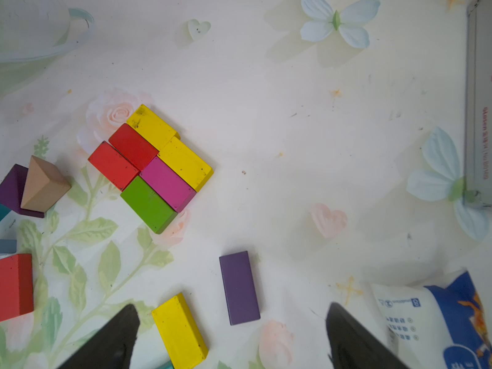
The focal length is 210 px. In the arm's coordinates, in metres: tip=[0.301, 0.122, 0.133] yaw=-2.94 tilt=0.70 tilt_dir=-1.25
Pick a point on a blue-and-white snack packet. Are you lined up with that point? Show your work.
Blue-and-white snack packet: pixel (441, 321)
Where the gripper would land if it went straight down: (243, 278)
Offset right in the picture ≈ 0.157 m
Offset up in the picture ≈ -0.024 m
Picture right, in the arm's axes = (cos(yaw), sin(yaw)) = (cos(-2.94), sin(-2.94)) = (-0.980, -0.200)
Picture up, in the arm's axes = (-sin(yaw), cos(yaw)) = (0.200, -0.980)
Move = offset right × picture right + offset up × picture up = 0.157 × (-0.980, -0.200) + (-0.024) × (0.200, -0.980) = (-0.159, -0.008) m
Goal = tip + move = (0.301, 0.122) + (-0.159, -0.008) = (0.142, 0.114) m
Length of the move = √((-0.159)² + (-0.008)²) = 0.159 m
Lined up (within 0.02 m)? 0.159 ≥ 0.02, so no
